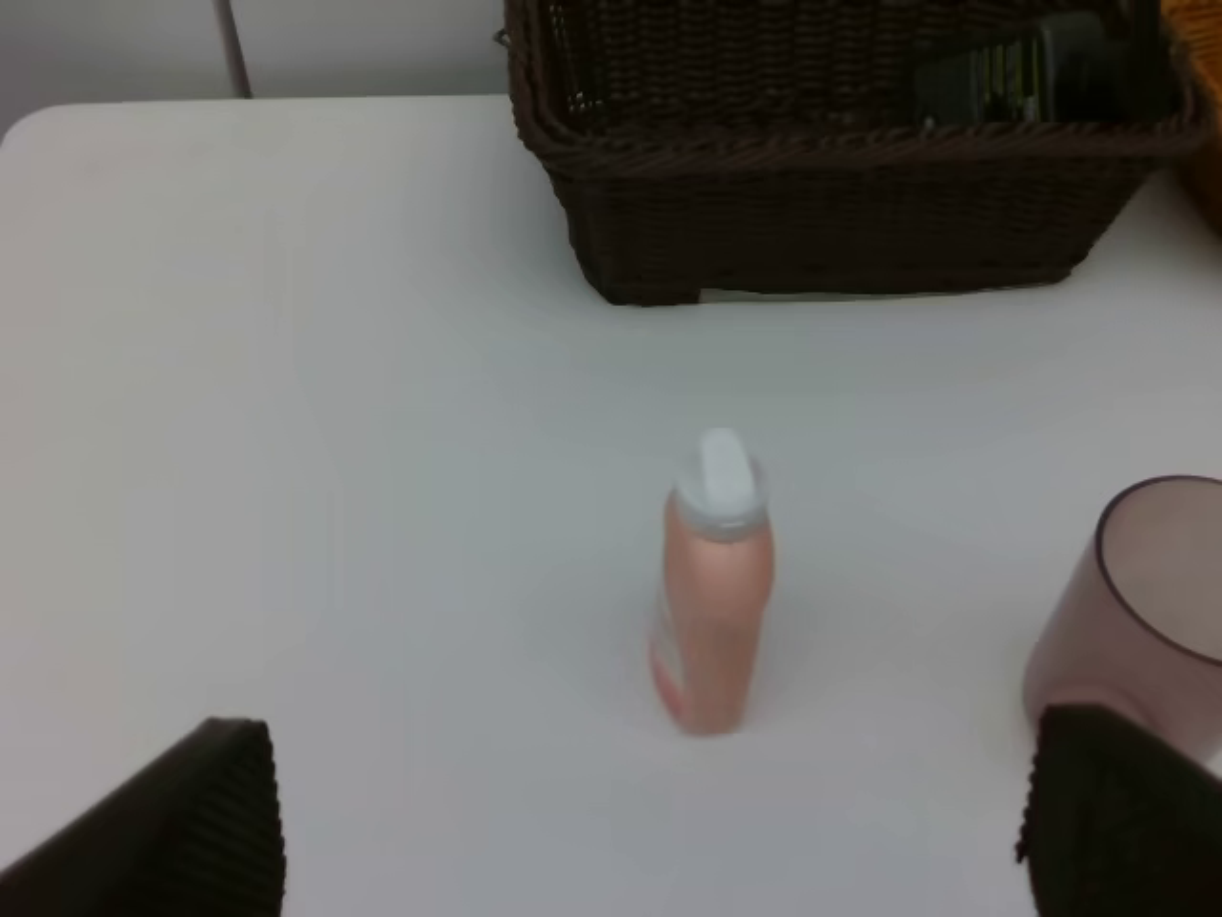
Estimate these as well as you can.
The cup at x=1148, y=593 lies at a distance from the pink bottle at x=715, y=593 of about 15 cm.
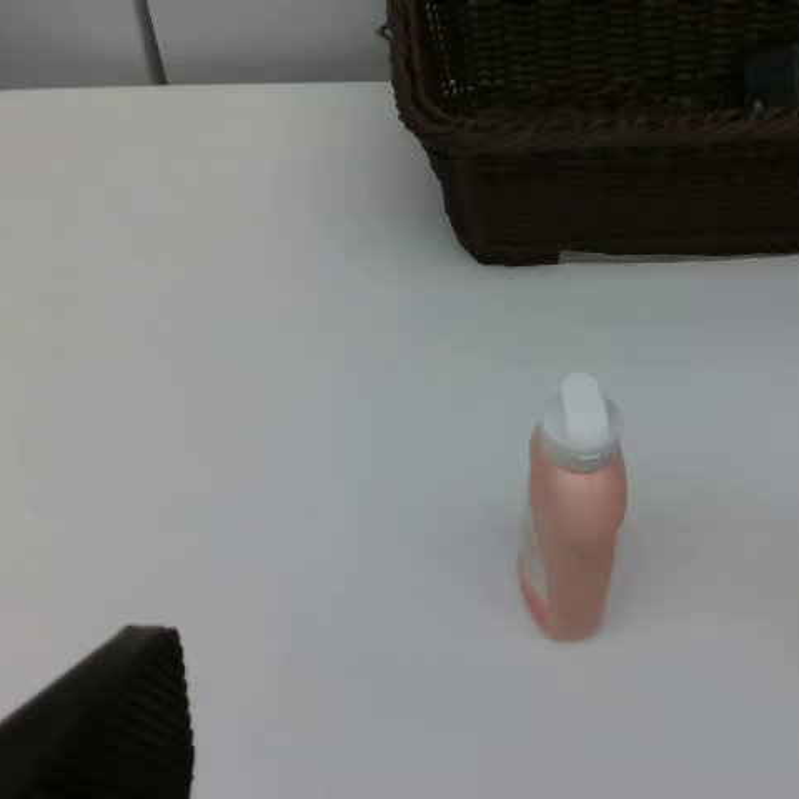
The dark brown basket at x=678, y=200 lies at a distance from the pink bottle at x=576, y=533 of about 22 cm.
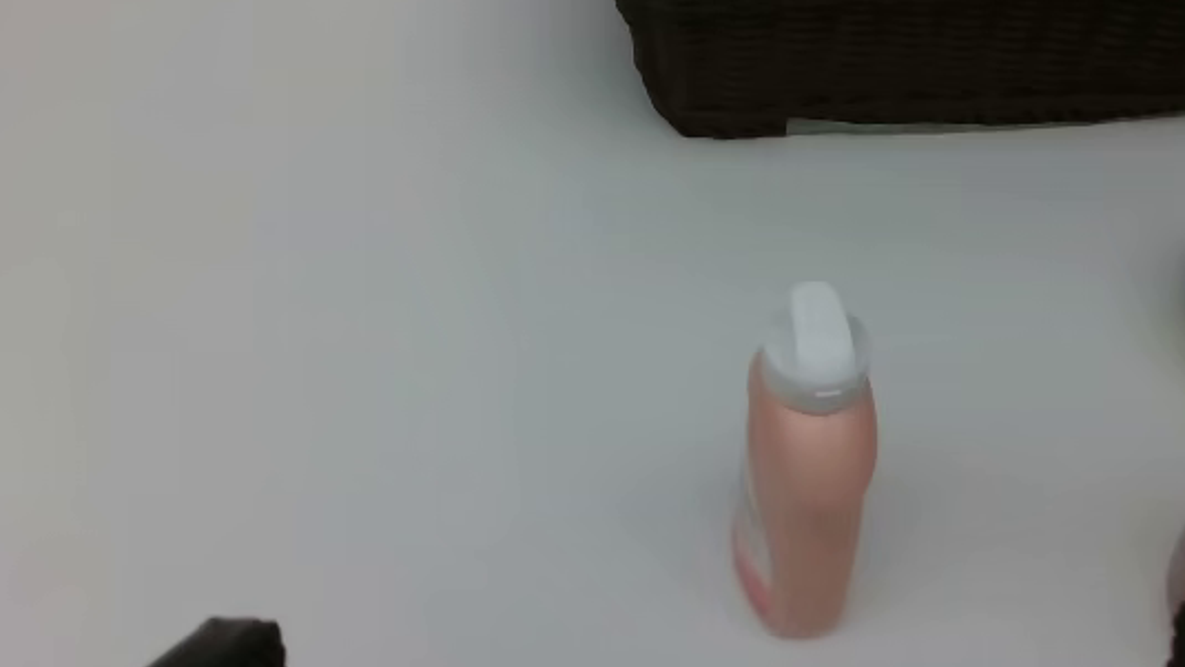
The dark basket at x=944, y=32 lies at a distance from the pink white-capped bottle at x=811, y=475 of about 21 cm.
